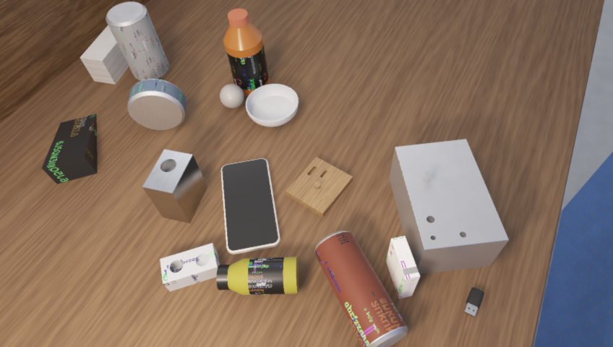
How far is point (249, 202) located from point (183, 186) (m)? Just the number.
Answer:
0.093
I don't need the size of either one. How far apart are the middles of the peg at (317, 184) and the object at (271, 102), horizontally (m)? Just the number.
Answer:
0.171
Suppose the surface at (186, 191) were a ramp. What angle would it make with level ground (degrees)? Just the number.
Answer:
90
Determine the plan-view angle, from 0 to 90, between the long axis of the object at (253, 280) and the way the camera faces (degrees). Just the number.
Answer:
86
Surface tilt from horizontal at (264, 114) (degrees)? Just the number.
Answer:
0
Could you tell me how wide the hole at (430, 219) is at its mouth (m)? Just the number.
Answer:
0.009
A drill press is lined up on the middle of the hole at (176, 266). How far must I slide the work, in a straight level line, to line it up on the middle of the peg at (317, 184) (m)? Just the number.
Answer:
0.213
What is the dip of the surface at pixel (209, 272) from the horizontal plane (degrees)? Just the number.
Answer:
89
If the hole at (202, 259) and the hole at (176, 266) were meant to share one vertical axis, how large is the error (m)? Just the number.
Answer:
0.032
